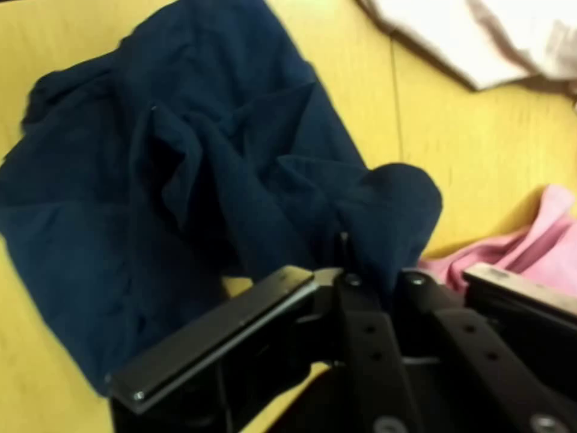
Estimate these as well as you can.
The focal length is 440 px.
In the actual world, the surface at <561, 235> is how far from the surface at <118, 38>? No need to be exact.
38 cm
How far is the surface at <12, 150> from the surface at <77, 159>? No need to be exact.
4 cm
Where along the depth axis is the surface at <198, 353>, counting from the camera? No need to be exact.
9 cm
